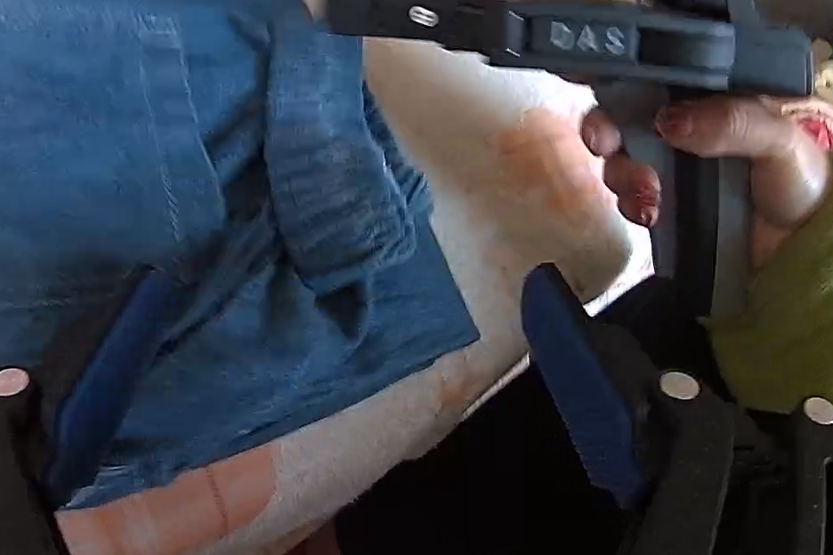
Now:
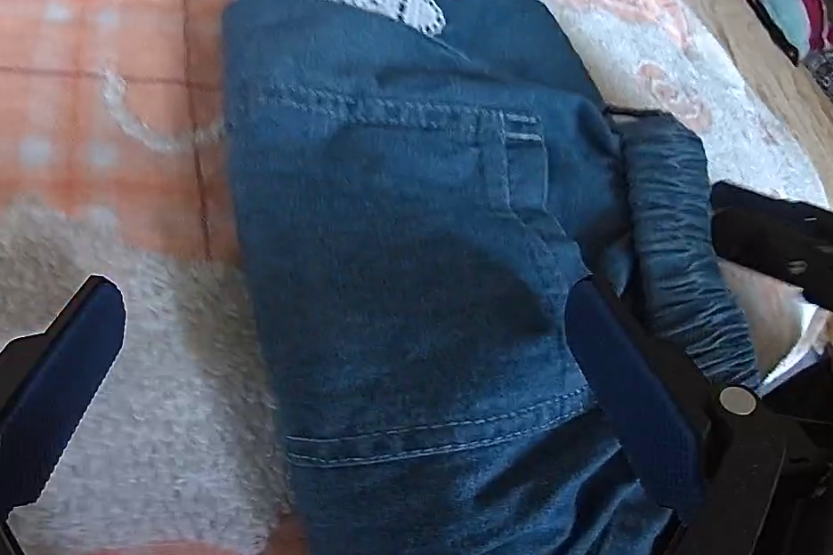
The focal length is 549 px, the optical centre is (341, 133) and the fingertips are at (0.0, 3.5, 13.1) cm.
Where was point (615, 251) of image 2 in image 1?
[245, 127]
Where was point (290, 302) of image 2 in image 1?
out of view
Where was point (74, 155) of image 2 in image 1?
out of view
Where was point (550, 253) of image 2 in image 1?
[167, 134]
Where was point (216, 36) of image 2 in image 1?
out of view
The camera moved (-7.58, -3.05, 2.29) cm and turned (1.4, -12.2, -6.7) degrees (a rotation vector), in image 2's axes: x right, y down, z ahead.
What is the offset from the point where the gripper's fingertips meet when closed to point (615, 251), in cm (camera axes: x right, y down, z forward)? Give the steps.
Match in image 1: (245, 127)
Lens distortion: too large to triangulate
Estimated depth ~ 14.3 cm
Right of the camera ~ 8.0 cm
Down from the camera ~ 3.4 cm
Offset = (right, down, depth) - fingertips = (8.0, 3.4, 14.3) - (0.0, 3.5, 13.1) = (8.0, -0.1, 1.2) cm
Is that point where the fingertips would close? no
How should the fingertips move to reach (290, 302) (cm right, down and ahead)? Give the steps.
Match in image 1: out of view, so can't triangulate
Estimated depth ~ 12.2 cm
Right of the camera ~ -1.2 cm
Down from the camera ~ 3.9 cm
Offset = (right, down, depth) - fingertips = (-1.2, 3.9, 12.2) - (0.0, 3.5, 13.1) = (-1.2, 0.4, -0.9) cm
Is that point where the fingertips would close? yes
